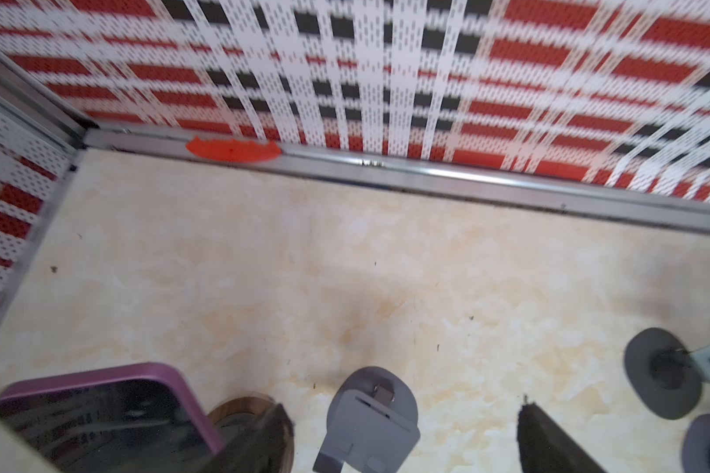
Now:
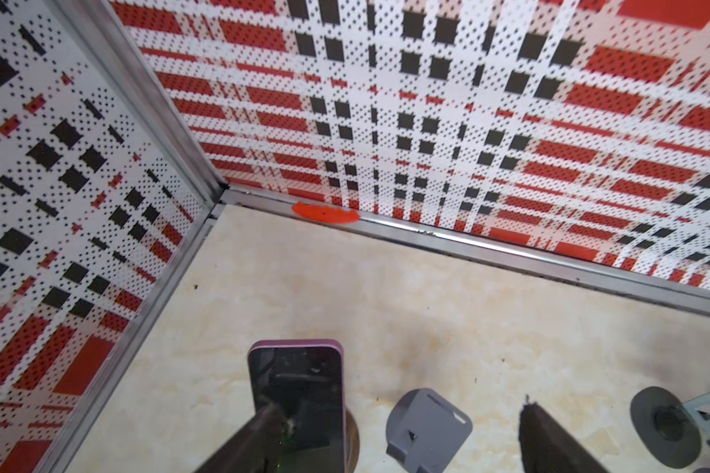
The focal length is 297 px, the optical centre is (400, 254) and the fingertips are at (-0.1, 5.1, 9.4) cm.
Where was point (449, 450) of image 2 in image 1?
[397, 456]
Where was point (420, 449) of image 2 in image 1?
[359, 457]
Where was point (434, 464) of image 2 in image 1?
out of view
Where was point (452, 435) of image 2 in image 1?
[397, 442]
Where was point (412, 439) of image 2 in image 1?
[347, 449]
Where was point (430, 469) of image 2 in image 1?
out of view
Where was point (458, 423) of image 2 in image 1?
[403, 431]
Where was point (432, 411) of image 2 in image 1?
[367, 416]
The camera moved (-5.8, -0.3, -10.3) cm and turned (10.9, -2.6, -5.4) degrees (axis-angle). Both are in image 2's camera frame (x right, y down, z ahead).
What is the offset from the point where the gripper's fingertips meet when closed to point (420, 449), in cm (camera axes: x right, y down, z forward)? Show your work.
Same point in image 1: (359, 457)
Lens distortion: small
Corrected for the turn = (359, 457) rotated by (-10.9, 2.6, 5.4) degrees = (342, 546)
Shift in y = 546 - 449 = 97 px
Pixels from centre = 546 - 254 = 292 px
Depth = (focal length * move down - pixels from centre * move ahead) / shift = (297 * (-0.3) - 292 * (-10.3)) / 97 = (-89.1 - (-3007.6)) / 97 = 2918.5 / 97 = 30.1 cm
Right of the camera ≈ 2.0 cm
Down from the camera ≈ 18.5 cm
Offset = (right, down, depth) - fingertips = (2.0, 18.5, 30.1) - (-0.1, 5.1, 9.4) = (2.1, 13.4, 20.7) cm
Between the fingers? no
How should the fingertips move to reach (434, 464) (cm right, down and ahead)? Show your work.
Same point in image 1: out of view, so can't triangulate
Depth by eye ≈ 29.3 cm
Right of the camera ≈ 3.4 cm
Down from the camera ≈ 19.5 cm
Offset = (right, down, depth) - fingertips = (3.4, 19.5, 29.3) - (-0.1, 5.1, 9.4) = (3.5, 14.4, 19.9) cm
Between the fingers? no
